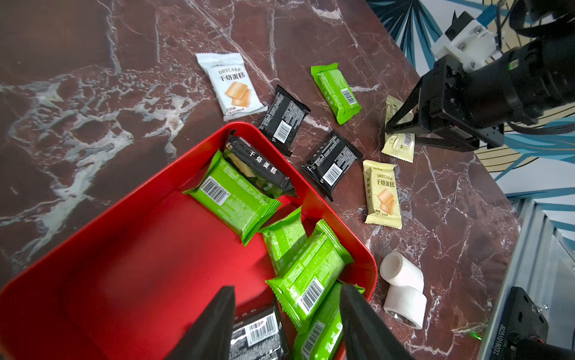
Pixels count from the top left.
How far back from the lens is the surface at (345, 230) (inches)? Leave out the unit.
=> 7.3
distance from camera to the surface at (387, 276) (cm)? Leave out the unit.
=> 23.2
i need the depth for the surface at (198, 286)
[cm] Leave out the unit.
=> 17.7
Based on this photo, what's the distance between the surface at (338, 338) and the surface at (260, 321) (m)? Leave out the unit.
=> 0.065
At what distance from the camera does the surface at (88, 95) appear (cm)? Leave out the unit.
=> 19.3
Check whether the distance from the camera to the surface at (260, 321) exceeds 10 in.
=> no
